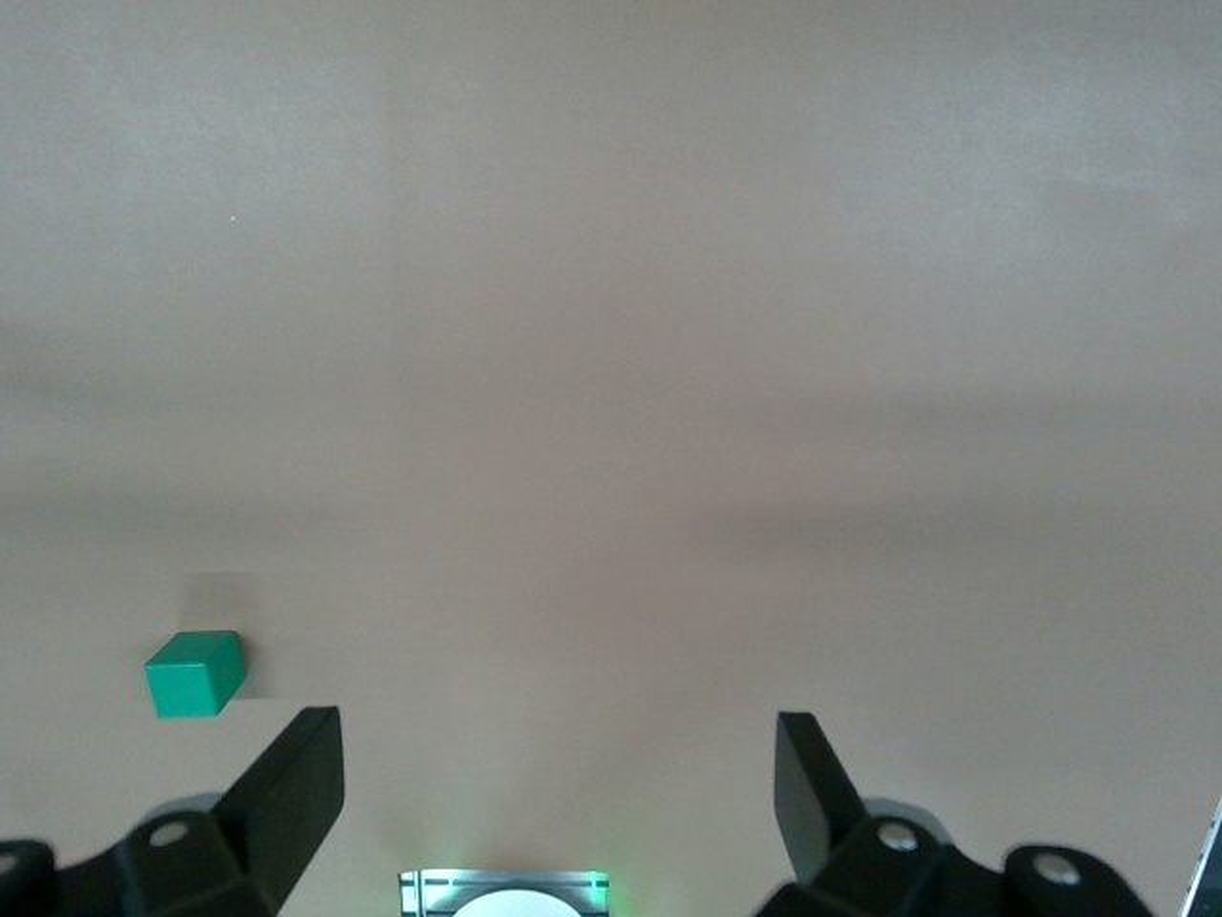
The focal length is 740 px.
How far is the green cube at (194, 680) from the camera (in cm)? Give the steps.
Real size ~ 6.8 cm
Edge pixels: (194, 631), (194, 717)
Size in the image = 717 - 631 = 86 px
Depth = focal length * real size / size in the image = 740 * 6.8 / 86 = 58.5 cm
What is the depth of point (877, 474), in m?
0.587
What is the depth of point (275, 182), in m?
0.508
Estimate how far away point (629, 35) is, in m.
0.489
